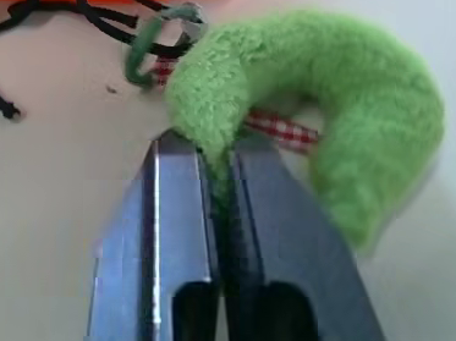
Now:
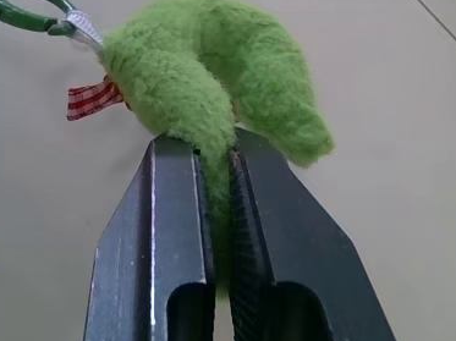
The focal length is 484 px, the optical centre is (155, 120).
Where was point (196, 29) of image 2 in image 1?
moved
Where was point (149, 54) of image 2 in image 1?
moved
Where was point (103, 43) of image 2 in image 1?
moved
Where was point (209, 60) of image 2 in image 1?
moved
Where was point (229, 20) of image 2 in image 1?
moved
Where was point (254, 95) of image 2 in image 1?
moved
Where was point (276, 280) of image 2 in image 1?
on the gripper
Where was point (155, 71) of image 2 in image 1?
moved
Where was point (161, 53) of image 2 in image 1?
moved
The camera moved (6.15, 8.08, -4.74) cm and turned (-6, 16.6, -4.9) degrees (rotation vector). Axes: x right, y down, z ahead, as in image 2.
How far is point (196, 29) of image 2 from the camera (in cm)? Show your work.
Match in image 1: it moved, so can't triangulate
Depth by eye: about 10.8 cm
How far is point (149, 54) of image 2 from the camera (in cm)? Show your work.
Match in image 1: it moved, so can't triangulate
Depth by eye: about 9.7 cm
